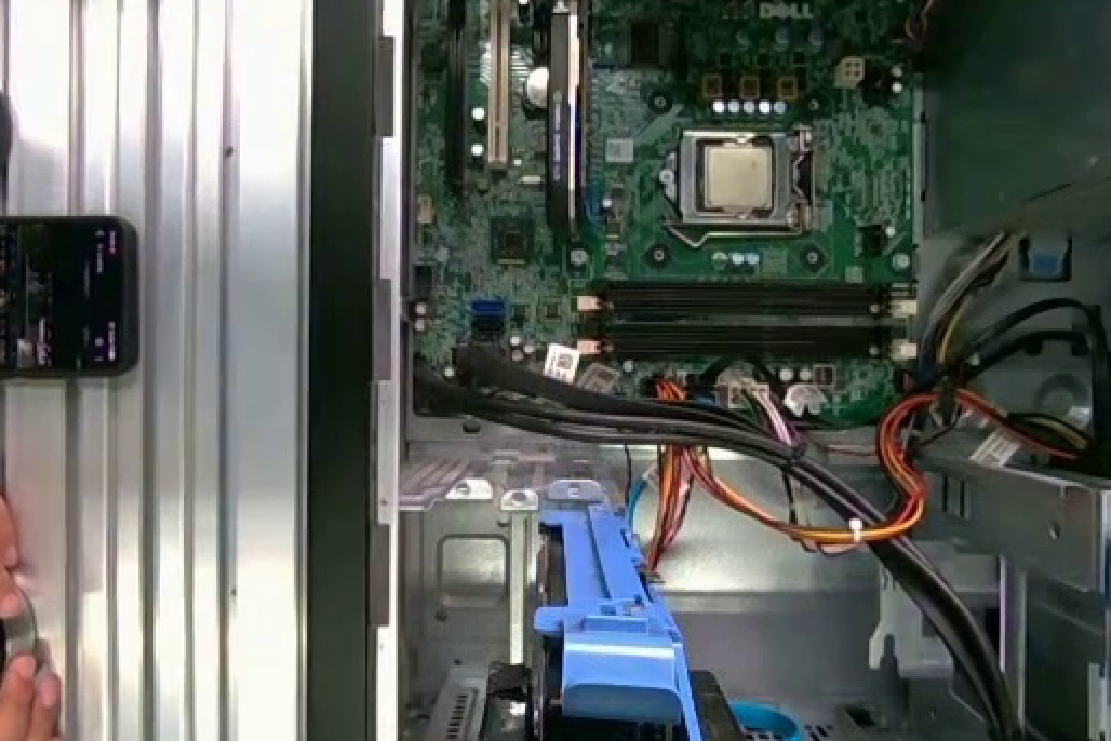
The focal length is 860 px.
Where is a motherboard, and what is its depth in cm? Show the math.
Pixel: (666, 130)
Edge pixels: (415, 148), (914, 159)
Apparent size = √((914 - 415)² + (159 - 148)²) = 499 px
True size ≈ 24.5 cm
Distance = focal length · true size / apparent size = 860 · 24.5 / 499 = 42.2 cm
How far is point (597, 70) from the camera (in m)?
0.418
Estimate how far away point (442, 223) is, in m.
0.416
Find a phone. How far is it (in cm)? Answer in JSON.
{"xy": [7, 297], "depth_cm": 42.2}
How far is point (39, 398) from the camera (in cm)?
43.5
